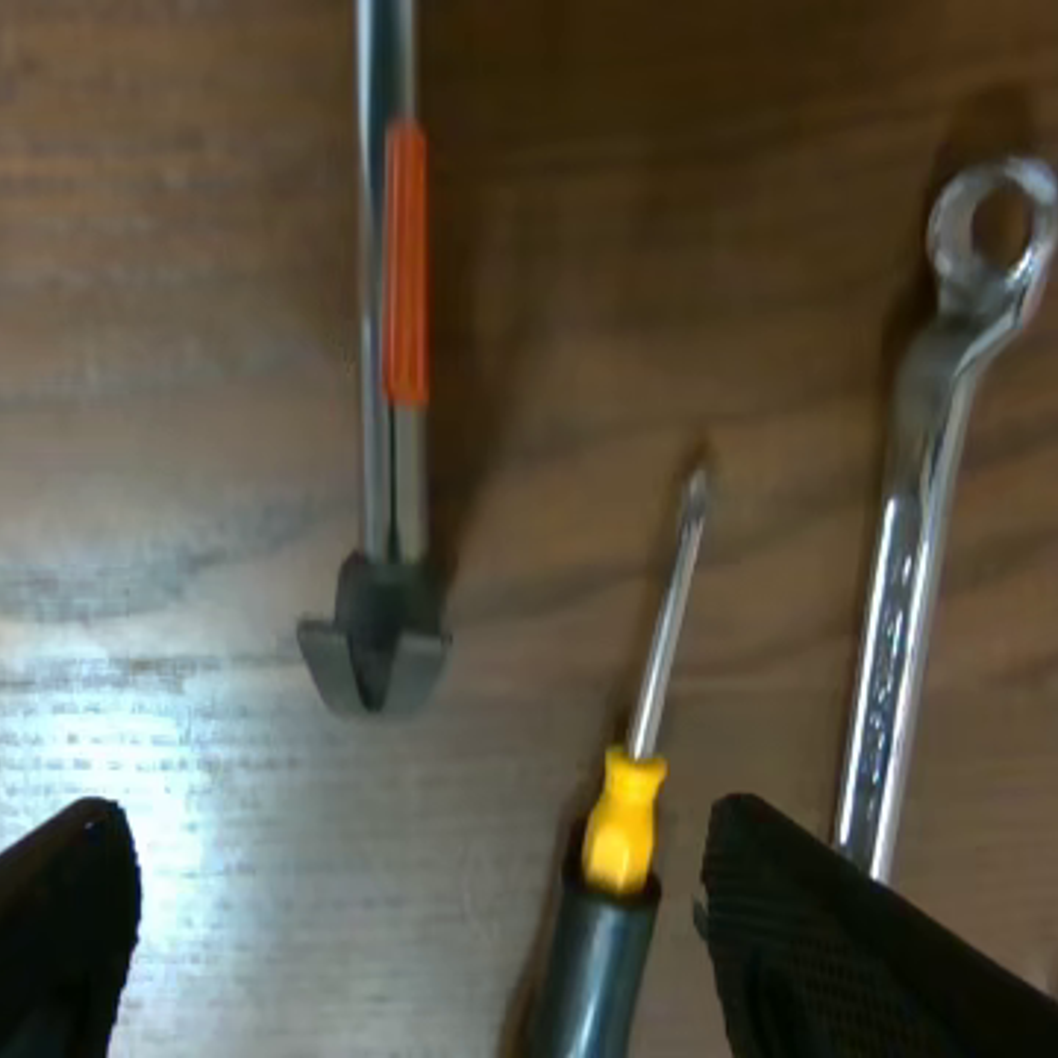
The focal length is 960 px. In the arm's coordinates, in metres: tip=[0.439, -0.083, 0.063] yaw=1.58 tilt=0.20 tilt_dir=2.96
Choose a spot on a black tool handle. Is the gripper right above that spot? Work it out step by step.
Black tool handle: pixel (577, 1009)
Spot straight below the gripper: (387, 626)
Offset right in the picture ≈ 0.034 m
Offset up in the picture ≈ -0.068 m
Picture right, in the arm's axes = (cos(yaw), sin(yaw)) = (cos(1.58), sin(1.58)) = (-0.009, 1.000)
Picture up, in the arm's axes = (-sin(yaw), cos(yaw)) = (-1.000, -0.009)
Move = offset right × picture right + offset up × picture up = 0.034 × (-0.009, 1.000) + (-0.068) × (-1.000, -0.009) = (0.068, 0.035) m
New position = tip + move = (0.439, -0.083) + (0.068, 0.035) = (0.507, -0.048) m
Distance to move = √(0.068² + 0.035²) = 0.076 m
Lined up (within 0.02 m)? 0.076 ≥ 0.02, so no
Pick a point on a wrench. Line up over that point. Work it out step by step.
Wrench: pixel (988, 295)
Spot straight below the gripper: (387, 626)
Offset right in the picture ≈ 0.094 m
Offset up in the picture ≈ 0.057 m
Picture right, in the arm's axes = (cos(yaw), sin(yaw)) = (cos(1.58), sin(1.58)) = (-0.009, 1.000)
Picture up, in the arm's axes = (-sin(yaw), cos(yaw)) = (-1.000, -0.009)
Move = offset right × picture right + offset up × picture up = 0.094 × (-0.009, 1.000) + 0.057 × (-1.000, -0.009) = (-0.058, 0.093) m
New position = tip + move = (0.439, -0.083) + (-0.058, 0.093) = (0.381, 0.010) m
Distance to move = √((-0.058)² + 0.093²) = 0.110 m
Lined up before moving (within 0.02 m)? 0.110 ≥ 0.02, so no
